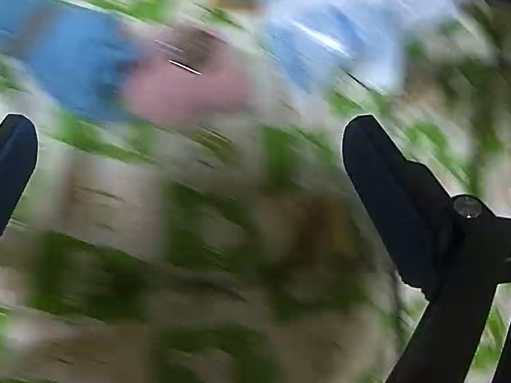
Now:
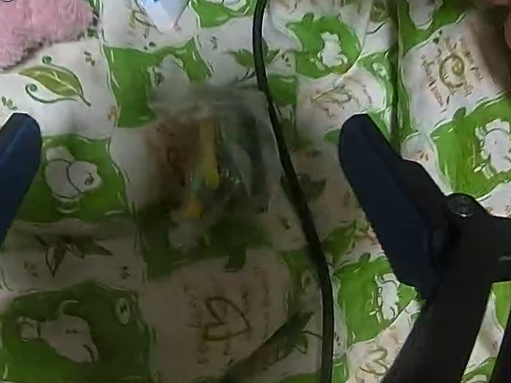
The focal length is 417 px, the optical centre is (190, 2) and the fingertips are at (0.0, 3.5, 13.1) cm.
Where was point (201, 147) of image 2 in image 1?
[331, 223]
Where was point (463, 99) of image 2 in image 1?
out of view
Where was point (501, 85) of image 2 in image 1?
out of view
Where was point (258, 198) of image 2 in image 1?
[367, 268]
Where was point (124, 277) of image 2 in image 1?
[255, 321]
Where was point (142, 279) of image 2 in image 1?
[270, 324]
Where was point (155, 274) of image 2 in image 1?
[280, 321]
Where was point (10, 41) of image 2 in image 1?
[182, 105]
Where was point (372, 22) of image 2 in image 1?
[461, 132]
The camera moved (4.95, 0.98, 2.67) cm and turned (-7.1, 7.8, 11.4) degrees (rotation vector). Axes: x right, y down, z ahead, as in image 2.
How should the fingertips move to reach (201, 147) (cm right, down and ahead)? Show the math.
Match in image 1: (331, 223)
Lens distortion: too large to triangulate
Depth by eye ≈ 15.4 cm
Right of the camera ≈ 0.4 cm
Down from the camera ≈ 5.6 cm
From the fingertips = (right, down, depth) - fingertips = (0.4, 5.6, 15.4) - (0.0, 3.5, 13.1) = (0.4, 2.1, 2.3) cm
If I closed now, would that point be between the fingertips? no
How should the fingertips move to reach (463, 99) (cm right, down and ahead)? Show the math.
Match in image 1: out of view, so can't triangulate
Depth by eye ≈ 15.7 cm
Right of the camera ≈ 12.5 cm
Down from the camera ≈ 4.4 cm
From the fingertips = (right, down, depth) - fingertips = (12.5, 4.4, 15.7) - (0.0, 3.5, 13.1) = (12.5, 0.9, 2.6) cm
If I closed now, would that point be between the fingertips? no
